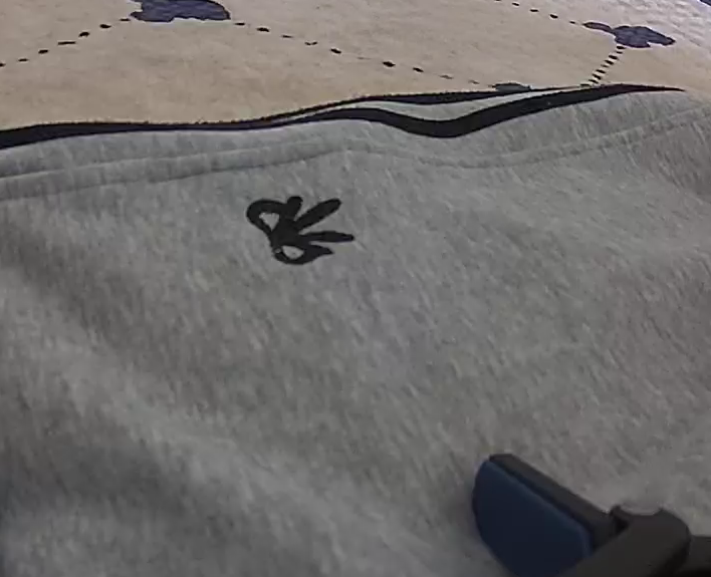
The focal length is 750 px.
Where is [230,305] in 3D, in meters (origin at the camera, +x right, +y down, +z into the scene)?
(-0.029, 0.004, 0.171)

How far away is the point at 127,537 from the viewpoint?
0.118 meters

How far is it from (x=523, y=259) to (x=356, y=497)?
94mm

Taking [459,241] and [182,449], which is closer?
[182,449]

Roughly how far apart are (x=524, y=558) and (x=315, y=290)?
0.087m

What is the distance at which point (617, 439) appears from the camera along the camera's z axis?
0.528ft

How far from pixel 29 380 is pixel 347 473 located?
2.59 inches

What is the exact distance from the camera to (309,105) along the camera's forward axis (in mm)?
299

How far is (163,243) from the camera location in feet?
0.598

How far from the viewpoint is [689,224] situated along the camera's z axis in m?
0.241

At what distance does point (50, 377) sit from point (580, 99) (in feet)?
0.755

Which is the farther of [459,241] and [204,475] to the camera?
[459,241]

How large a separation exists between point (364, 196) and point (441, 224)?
0.023 m

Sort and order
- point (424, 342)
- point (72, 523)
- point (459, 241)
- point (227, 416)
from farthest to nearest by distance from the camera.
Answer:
point (459, 241) > point (424, 342) > point (227, 416) > point (72, 523)

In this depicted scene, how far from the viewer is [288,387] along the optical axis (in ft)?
0.514

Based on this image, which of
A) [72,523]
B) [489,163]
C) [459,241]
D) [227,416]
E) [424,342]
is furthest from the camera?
[489,163]

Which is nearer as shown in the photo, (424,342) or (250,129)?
(424,342)

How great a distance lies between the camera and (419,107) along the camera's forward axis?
0.265 m

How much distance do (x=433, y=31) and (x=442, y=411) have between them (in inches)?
12.42

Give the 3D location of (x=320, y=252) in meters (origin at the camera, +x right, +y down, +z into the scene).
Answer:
(-0.009, -0.009, 0.191)

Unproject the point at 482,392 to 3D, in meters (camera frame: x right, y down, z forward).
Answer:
(0.029, 0.023, 0.166)

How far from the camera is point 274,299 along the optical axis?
0.175 metres

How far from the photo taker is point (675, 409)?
171 mm
